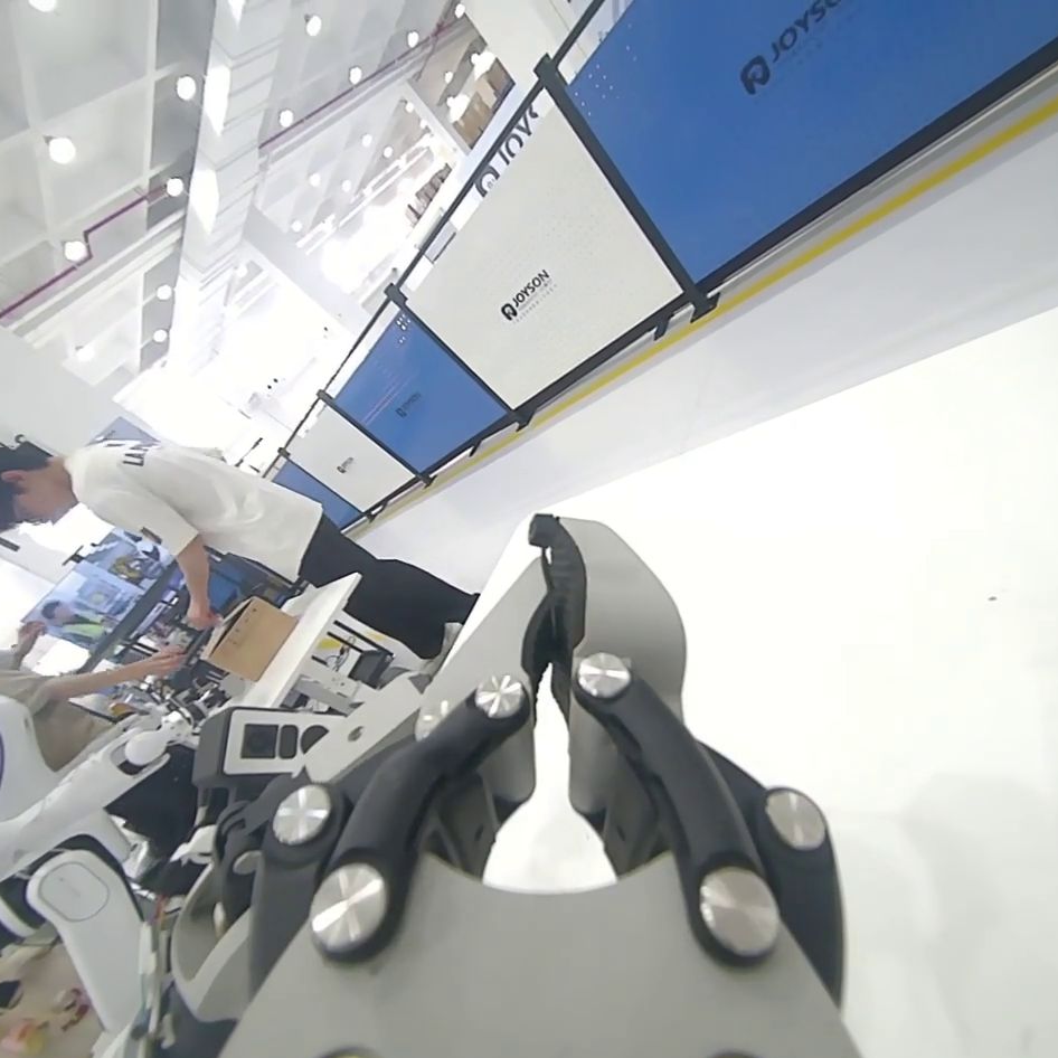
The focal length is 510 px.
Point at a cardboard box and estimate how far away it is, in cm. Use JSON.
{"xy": [254, 633], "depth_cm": 161.5}
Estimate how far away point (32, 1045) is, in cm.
188.5
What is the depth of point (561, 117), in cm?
196.5
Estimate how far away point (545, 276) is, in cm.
249.5
